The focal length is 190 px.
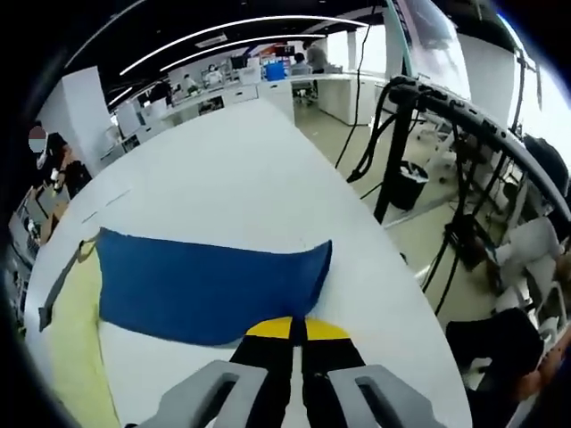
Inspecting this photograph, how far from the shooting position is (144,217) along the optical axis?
25.1 cm

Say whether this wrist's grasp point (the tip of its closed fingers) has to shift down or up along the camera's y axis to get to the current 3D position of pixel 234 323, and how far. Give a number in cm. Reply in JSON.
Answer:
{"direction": "down", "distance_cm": 2.1}

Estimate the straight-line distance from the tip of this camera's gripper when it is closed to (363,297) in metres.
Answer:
0.052

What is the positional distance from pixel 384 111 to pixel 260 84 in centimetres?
245.7

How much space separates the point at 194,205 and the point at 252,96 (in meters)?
2.098

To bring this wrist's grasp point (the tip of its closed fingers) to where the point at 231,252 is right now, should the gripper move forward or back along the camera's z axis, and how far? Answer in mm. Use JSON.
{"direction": "forward", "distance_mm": 55}

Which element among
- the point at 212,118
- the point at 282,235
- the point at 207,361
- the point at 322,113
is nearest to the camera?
the point at 207,361

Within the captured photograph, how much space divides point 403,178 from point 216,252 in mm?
1195

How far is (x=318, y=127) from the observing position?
2314 millimetres

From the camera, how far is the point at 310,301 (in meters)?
0.123

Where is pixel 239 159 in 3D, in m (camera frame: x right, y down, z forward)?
(-0.100, -0.129, 0.318)

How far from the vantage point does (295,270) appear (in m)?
0.157

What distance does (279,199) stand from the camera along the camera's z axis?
0.771ft

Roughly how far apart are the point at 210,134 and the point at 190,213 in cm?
34.4

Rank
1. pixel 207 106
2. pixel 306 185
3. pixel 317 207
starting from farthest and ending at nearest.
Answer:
pixel 207 106 → pixel 306 185 → pixel 317 207

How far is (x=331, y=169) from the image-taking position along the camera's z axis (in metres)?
0.268

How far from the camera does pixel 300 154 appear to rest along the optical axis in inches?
11.94

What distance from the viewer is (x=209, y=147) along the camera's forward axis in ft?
1.253

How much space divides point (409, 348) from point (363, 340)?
0.043 metres

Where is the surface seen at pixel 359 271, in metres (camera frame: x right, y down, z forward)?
(0.059, 0.038, 0.164)

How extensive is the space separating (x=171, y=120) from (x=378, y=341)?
2795mm

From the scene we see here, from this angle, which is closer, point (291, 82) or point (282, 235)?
point (282, 235)

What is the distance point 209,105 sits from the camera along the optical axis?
11.369 ft

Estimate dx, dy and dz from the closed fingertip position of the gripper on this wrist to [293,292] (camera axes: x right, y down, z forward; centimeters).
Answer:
(-1.1, -0.8, 1.0)

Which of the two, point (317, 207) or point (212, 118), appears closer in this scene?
point (317, 207)

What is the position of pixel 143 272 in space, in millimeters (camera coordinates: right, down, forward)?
(-188, 53, 176)
